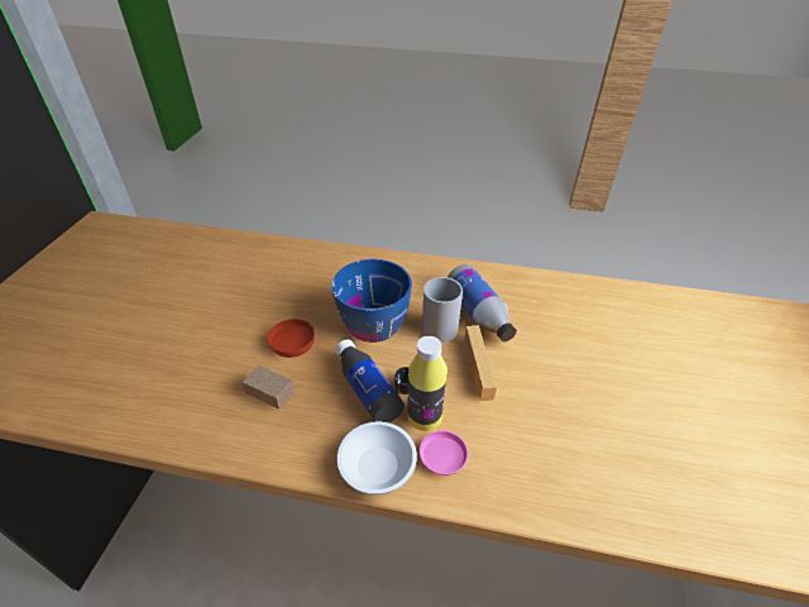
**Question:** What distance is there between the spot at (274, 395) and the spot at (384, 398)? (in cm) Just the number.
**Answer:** 16.1

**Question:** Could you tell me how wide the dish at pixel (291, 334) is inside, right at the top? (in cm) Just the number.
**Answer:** 7.3

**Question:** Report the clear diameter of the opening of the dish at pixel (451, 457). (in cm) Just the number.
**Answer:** 6.2

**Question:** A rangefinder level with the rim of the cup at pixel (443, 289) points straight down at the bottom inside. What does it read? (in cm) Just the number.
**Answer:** 8.5

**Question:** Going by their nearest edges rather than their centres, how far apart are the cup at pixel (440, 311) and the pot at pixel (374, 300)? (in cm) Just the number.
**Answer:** 1.9

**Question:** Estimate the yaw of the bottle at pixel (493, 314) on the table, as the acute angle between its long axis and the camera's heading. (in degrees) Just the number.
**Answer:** 25

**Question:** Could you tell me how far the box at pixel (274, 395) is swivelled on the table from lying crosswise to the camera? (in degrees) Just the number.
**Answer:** 27

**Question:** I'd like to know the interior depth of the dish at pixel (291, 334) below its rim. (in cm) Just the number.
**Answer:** 1.3

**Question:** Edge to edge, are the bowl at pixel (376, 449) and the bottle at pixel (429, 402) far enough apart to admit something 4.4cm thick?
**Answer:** nope

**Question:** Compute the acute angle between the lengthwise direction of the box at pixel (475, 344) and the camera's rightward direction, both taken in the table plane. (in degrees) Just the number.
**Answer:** 84

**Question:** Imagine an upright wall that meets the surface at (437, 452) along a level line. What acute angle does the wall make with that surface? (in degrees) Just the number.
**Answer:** 90

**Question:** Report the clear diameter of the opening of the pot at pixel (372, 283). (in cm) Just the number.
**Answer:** 12.1

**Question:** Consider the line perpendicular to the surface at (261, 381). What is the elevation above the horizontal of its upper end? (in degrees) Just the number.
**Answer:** 89

